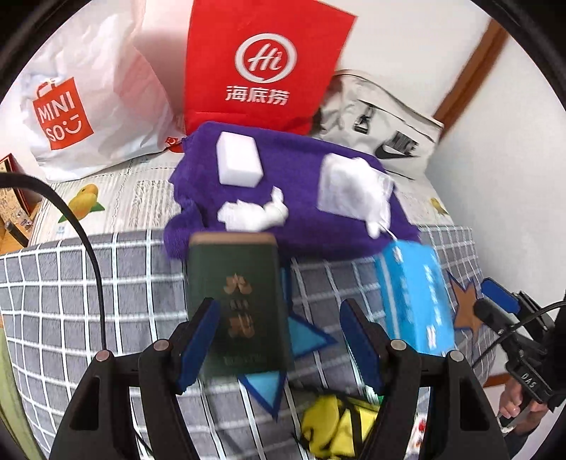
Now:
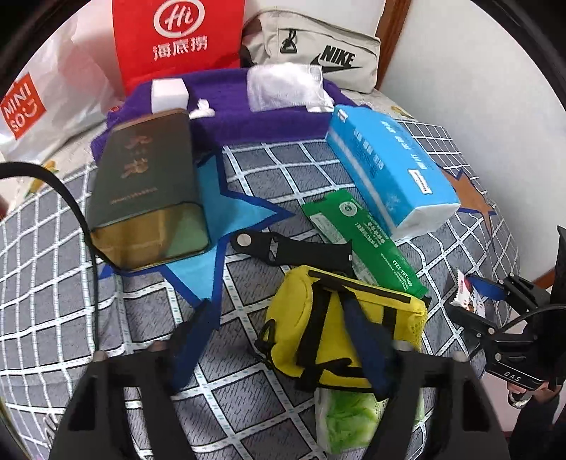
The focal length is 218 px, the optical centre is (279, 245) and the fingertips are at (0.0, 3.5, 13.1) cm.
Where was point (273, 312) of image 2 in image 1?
[313, 421]
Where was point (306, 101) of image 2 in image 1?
[369, 218]
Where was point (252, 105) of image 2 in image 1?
[320, 202]
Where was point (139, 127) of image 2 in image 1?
[231, 254]
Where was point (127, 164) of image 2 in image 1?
[231, 318]
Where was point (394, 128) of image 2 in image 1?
[432, 274]
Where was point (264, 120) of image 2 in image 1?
[329, 236]
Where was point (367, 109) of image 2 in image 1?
[418, 245]
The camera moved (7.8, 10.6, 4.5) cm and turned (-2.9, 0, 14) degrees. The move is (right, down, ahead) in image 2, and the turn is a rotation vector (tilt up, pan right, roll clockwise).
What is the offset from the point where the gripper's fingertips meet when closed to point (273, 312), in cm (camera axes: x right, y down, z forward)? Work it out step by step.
Same point in image 1: (313, 421)
Lens distortion: too large to triangulate
Depth ≈ 12.4 cm
Right of the camera ≈ -0.3 cm
Down from the camera ≈ 4.0 cm
From the fingertips = (right, down, depth) - fingertips = (-0.3, 4.0, 12.4) - (0.0, 3.5, 13.1) = (-0.3, 0.5, -0.7) cm
Would the fingertips close on that exact spot? yes
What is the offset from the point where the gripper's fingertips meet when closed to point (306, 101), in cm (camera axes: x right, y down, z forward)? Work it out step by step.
Same point in image 1: (369, 218)
Lens distortion: too large to triangulate
Depth ≈ 24.2 cm
Right of the camera ≈ 3.6 cm
Down from the camera ≈ -19.1 cm
From the fingertips = (right, down, depth) - fingertips = (3.6, -19.1, 24.2) - (0.0, 3.5, 13.1) = (3.6, -22.6, 11.1) cm
Would the fingertips close on that exact spot? no
